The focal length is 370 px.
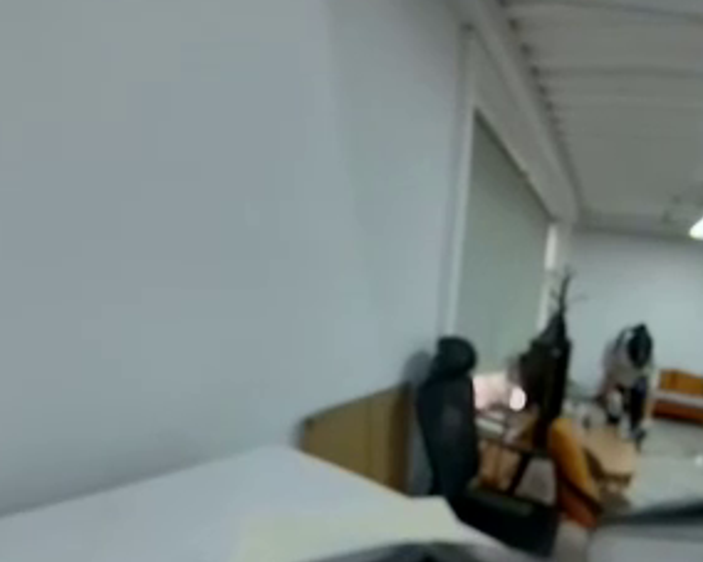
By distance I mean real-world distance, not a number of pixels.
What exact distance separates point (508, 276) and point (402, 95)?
209.4 centimetres

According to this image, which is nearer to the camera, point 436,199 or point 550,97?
point 436,199

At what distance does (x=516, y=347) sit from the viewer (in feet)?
10.862

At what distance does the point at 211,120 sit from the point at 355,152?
45.7 centimetres

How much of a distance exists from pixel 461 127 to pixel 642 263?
388.2 centimetres

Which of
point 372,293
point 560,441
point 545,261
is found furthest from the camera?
point 545,261

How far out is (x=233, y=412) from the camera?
0.786m

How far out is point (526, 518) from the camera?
901 mm

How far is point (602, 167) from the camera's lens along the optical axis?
3112 millimetres

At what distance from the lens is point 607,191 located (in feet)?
11.950

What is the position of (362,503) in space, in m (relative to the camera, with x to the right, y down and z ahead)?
(0.007, 0.320, 0.478)

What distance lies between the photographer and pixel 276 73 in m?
0.847

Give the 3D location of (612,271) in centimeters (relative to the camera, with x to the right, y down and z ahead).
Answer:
(327.5, -24.9, 405.6)

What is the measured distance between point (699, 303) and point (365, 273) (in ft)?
15.691

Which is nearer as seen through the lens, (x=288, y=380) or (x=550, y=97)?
(x=288, y=380)

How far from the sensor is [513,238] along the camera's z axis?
295.9 cm

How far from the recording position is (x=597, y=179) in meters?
3.408

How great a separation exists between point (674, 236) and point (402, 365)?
179.90 inches

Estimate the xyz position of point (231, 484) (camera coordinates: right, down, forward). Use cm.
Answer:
(-20.3, 31.3, 53.6)

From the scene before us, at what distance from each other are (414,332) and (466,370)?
0.304 metres

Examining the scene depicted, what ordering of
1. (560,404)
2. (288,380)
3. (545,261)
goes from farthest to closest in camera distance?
(545,261)
(560,404)
(288,380)

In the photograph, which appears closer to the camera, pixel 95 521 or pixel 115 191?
pixel 95 521

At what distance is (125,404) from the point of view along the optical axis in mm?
604
